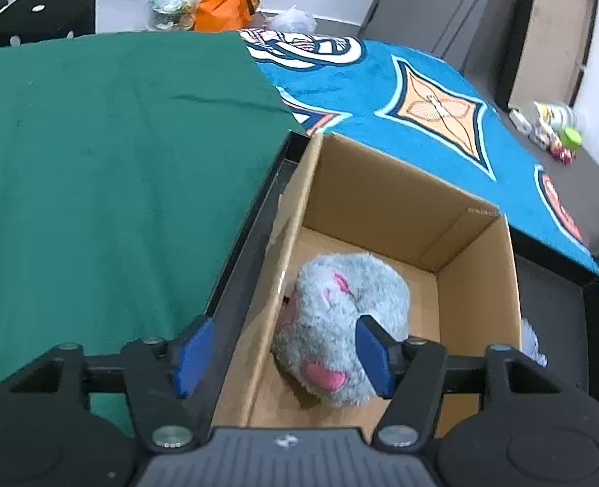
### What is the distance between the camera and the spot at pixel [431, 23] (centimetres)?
The camera sees the spot at pixel [431, 23] at a depth of 117.8 centimetres.

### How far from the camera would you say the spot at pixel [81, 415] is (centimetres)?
The spot at pixel [81, 415] sits 5.9 centimetres from the camera.

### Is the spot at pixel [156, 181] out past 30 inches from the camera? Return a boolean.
False

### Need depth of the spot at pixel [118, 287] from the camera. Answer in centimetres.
From the lens, the spot at pixel [118, 287] is about 24.5 centimetres away.

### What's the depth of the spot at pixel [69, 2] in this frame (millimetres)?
The estimated depth of the spot at pixel [69, 2] from the camera is 785 millimetres.

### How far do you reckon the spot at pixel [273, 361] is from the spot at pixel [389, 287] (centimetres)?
Between the spot at pixel [273, 361] and the spot at pixel [389, 287], the distance is 8.5 centimetres.

